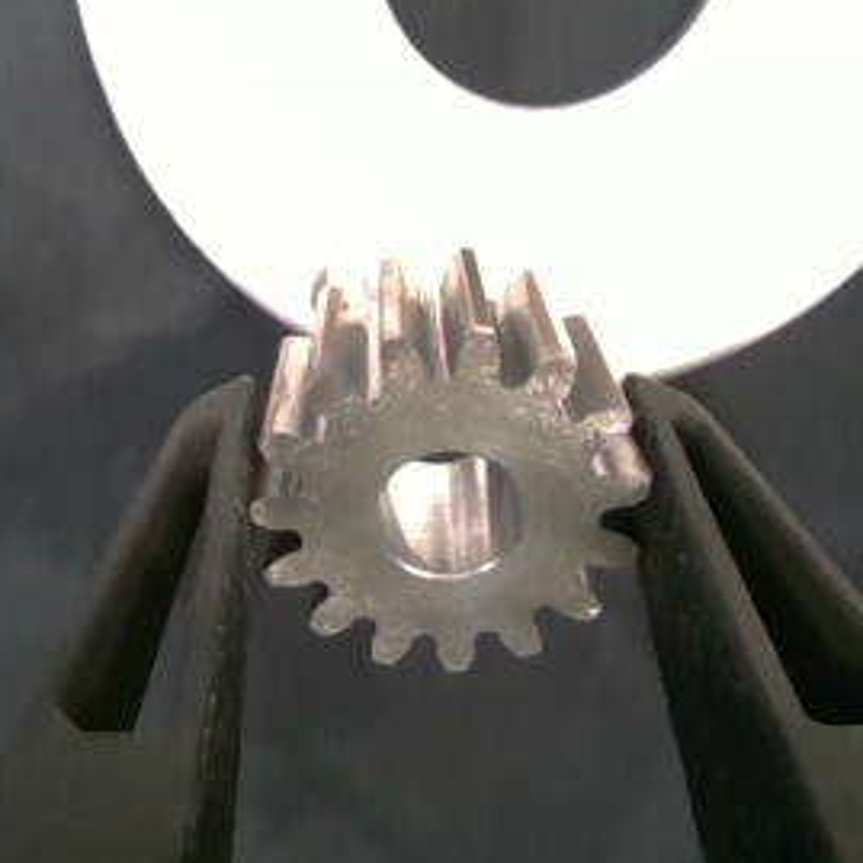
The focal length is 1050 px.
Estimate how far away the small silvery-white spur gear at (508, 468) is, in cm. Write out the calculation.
True size ≈ 3.9 cm
Edges: (265, 435), (646, 487)
Size in the image = √((646 - 265)² + (487 - 435)²) = 385 px
Distance = focal length · true size / size in the image = 1050 · 3.9 / 385 = 10.6 cm
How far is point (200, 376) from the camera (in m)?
0.18
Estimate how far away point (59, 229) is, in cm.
17.2
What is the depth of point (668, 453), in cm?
10.3
